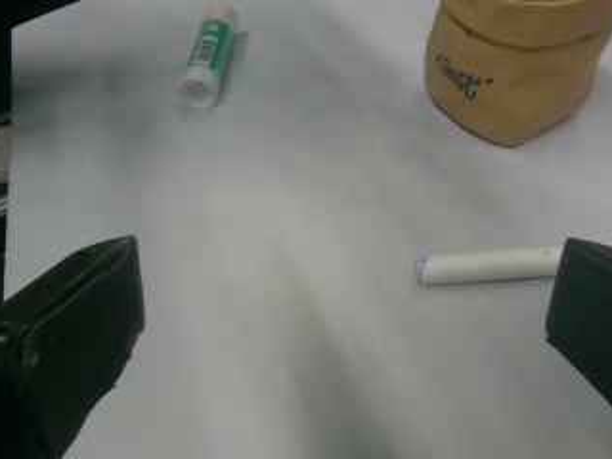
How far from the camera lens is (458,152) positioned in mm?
224

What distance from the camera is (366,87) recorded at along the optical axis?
268 mm

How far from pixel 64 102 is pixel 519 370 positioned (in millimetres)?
347

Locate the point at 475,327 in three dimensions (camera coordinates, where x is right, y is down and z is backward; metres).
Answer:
(0.068, 0.040, -0.168)

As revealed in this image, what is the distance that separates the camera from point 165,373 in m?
0.178

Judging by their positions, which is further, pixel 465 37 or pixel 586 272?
pixel 465 37

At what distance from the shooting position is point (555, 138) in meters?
0.218

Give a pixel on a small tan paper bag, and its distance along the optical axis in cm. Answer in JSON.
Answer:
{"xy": [524, 65], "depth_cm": 18.1}

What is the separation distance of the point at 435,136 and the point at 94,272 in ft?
0.665

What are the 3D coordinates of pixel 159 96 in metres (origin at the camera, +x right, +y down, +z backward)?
(-0.107, -0.097, -0.301)

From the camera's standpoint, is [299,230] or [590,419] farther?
[299,230]

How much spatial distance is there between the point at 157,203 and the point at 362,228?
0.390ft

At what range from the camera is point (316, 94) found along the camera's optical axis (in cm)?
27.3

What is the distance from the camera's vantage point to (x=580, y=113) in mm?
225

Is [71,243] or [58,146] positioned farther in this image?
[58,146]

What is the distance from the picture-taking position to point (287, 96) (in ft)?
0.908

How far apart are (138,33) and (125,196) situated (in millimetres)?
197

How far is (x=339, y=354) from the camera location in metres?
0.171

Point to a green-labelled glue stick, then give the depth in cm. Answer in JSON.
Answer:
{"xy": [209, 52], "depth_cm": 28.0}
